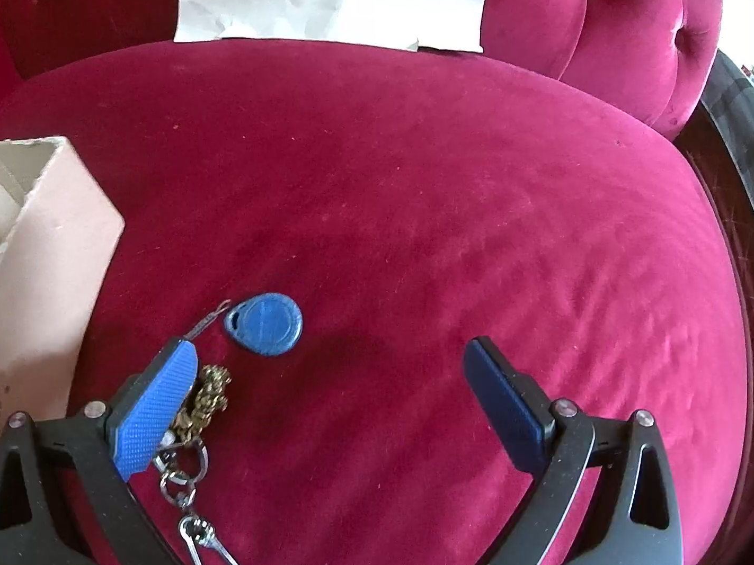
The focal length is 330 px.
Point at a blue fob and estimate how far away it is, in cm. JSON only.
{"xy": [267, 325], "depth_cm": 13.1}
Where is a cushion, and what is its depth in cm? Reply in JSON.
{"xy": [444, 196], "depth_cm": 16.8}
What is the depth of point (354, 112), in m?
0.20
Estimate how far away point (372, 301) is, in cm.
14.1
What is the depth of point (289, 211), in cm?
16.1
